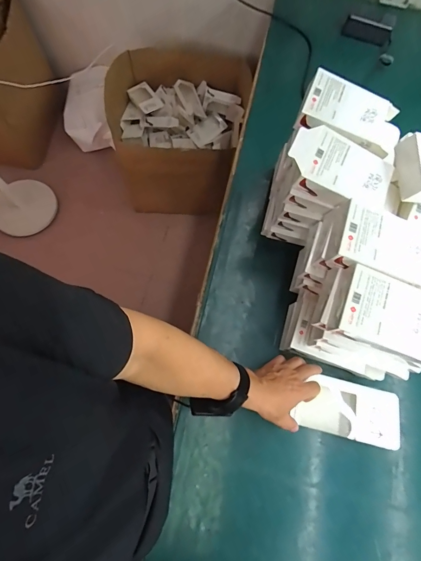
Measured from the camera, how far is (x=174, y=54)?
131.4 centimetres

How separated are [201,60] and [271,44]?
0.49 m

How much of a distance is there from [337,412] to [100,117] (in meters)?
1.53

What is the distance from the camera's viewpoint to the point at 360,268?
433mm

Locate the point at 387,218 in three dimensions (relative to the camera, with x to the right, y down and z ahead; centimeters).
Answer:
(26.0, -9.2, 46.5)

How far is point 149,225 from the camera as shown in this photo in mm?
1579

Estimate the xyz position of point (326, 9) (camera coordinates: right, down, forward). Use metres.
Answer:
(0.347, -0.813, 0.947)

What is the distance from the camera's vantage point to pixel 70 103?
1463mm

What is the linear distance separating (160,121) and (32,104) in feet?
1.98

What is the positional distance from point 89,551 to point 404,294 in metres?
0.45

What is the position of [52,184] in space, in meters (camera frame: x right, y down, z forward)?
(-0.747, -0.452, 1.491)

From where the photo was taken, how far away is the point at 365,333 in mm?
411

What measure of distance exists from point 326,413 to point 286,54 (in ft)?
3.27

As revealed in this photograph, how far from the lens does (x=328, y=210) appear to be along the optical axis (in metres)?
0.53

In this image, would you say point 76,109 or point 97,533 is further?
point 76,109

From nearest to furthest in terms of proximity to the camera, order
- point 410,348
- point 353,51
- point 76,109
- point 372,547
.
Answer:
1. point 410,348
2. point 372,547
3. point 353,51
4. point 76,109

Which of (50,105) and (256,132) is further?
(50,105)

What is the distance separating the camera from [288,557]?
52.7cm

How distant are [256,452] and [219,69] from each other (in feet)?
4.80

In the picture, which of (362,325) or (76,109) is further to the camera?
(76,109)

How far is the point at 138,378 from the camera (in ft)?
1.29

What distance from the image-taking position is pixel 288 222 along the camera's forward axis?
59.7cm

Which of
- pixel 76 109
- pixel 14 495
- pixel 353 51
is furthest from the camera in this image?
pixel 76 109
